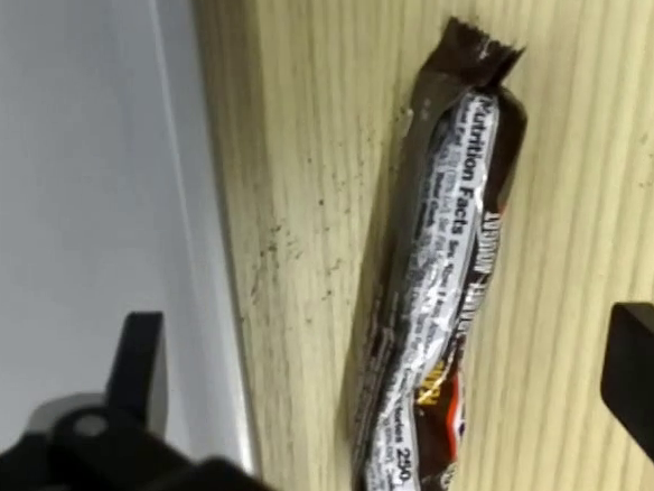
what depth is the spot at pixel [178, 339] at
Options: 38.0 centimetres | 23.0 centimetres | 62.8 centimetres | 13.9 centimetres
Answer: 23.0 centimetres
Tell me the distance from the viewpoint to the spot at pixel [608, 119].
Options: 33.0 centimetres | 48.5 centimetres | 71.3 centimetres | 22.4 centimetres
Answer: 22.4 centimetres
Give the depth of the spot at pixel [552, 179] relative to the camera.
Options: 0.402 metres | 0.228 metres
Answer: 0.228 metres
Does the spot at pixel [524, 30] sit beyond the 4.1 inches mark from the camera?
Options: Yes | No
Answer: Yes
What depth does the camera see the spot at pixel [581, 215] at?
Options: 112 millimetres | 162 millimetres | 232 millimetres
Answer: 232 millimetres
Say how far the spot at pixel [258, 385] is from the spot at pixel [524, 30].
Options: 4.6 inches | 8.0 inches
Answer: 4.6 inches
